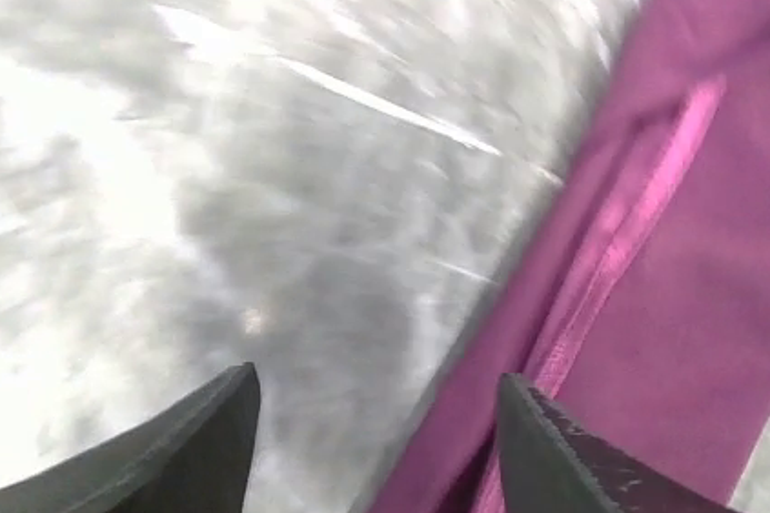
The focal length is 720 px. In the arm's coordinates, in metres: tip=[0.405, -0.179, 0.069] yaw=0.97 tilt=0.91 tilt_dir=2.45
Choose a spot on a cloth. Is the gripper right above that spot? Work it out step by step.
Cloth: pixel (663, 301)
Spot straight below the gripper: (361, 371)
Error right in the picture ≈ 0.083 m
Error up in the picture ≈ 0.020 m
Picture right, in the arm's axes = (cos(yaw), sin(yaw)) = (cos(0.97), sin(0.97)) = (0.565, 0.825)
Picture up, in the arm's axes = (-sin(yaw), cos(yaw)) = (-0.825, 0.565)
Move = error right * picture right + error up * picture up = 0.083 * (0.565, 0.825) + 0.020 * (-0.825, 0.565) = (0.030, 0.080) m
Target = tip + move = (0.405, -0.179) + (0.030, 0.080) = (0.435, -0.099) m
Length of the move = sqrt(0.030^2 + 0.080^2) = 0.085 m
Lined up (within 0.02 m)? 0.085 >= 0.02, so no
